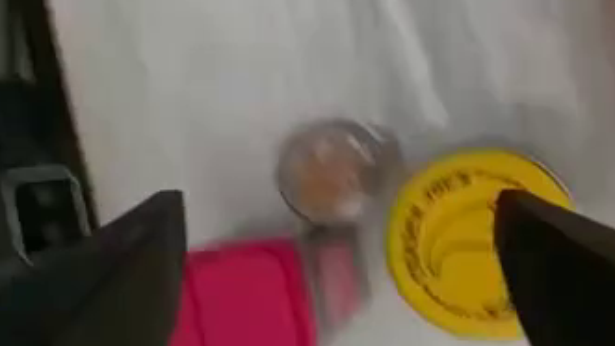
Prompt: With columns numbered from the right edge, is the column shift that would bring the yellow-lidded jar at pixel (461, 242) to the centre negative or positive?
Response: Positive

Prompt: To stack the short grey-brown jar at pixel (331, 170) on top of the yellow-lidded jar at pixel (461, 242), which way across the picture must the short grey-brown jar at pixel (331, 170) be moved, left or right?
Response: Right

Prompt: Treating the image as a 2D array with row 0 at the bottom, is the yellow-lidded jar at pixel (461, 242) in a higher-numbered row than the short grey-brown jar at pixel (331, 170)?
Response: No

